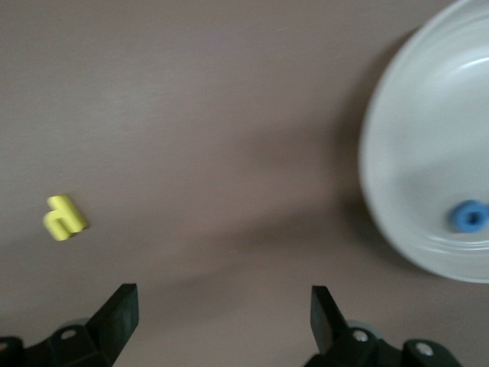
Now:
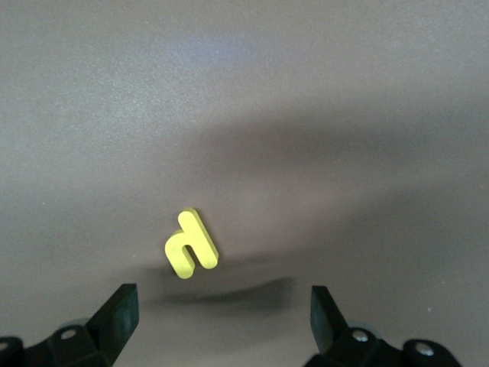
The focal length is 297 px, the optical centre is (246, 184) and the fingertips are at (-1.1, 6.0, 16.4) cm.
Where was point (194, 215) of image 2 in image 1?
[63, 198]
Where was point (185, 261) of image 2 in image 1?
[58, 228]
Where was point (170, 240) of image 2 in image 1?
[46, 215]
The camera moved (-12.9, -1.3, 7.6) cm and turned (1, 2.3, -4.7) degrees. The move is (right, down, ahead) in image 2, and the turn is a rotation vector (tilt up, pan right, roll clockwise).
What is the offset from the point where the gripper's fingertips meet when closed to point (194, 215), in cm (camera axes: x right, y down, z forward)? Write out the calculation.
Same point in image 1: (63, 198)
Lens distortion: small
Corrected for the turn = (63, 198) rotated by (-1, -2.3, 4.7) degrees = (45, 188)
Shift in x = 45 - 194 = -149 px
Pixels from centre = 45 - 246 = -201 px
Depth = (focal length · move right - pixels from centre · move ahead) / shift = (297 · (-12.9) - (-201) · 7.6) / (-149) = (-3831.3 - (-1527.6)) / (-149) = -2303.7 / (-149) = 15.5 cm
Right of the camera = (x - centre x) · depth / focal length = (194 - 246) · 15.5 / 297 = -2.7 cm
Down from the camera = (y - centre y) · depth / focal length = (215 - 184) · 15.5 / 297 = 1.6 cm
Offset = (right, down, depth) - fingertips = (-2.7, 1.6, 15.5) - (-1.1, 6.0, 16.4) = (-1.6, -4.4, -0.9) cm
Between the fingers? no
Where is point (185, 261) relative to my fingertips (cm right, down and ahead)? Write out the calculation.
Same point in image 1: (58, 228)
Lens distortion: small
Corrected for the turn = (58, 228) rotated by (-1, -2.3, 4.7) degrees = (37, 218)
Shift in x = 37 - 185 = -148 px
Pixels from centre = 37 - 246 = -209 px
Depth = (focal length · move right - pixels from centre · move ahead) / shift = (297 · (-12.9) - (-209) · 7.6) / (-148) = (-3831.3 - (-1588.4)) / (-148) = -2242.9 / (-148) = 15.2 cm
Right of the camera = (x - centre x) · depth / focal length = (185 - 246) · 15.2 / 297 = -3.1 cm
Down from the camera = (y - centre y) · depth / focal length = (261 - 184) · 15.2 / 297 = 3.9 cm
Offset = (right, down, depth) - fingertips = (-3.1, 3.9, 15.2) - (-1.1, 6.0, 16.4) = (-2.0, -2.1, -1.2) cm
Between the fingers? no
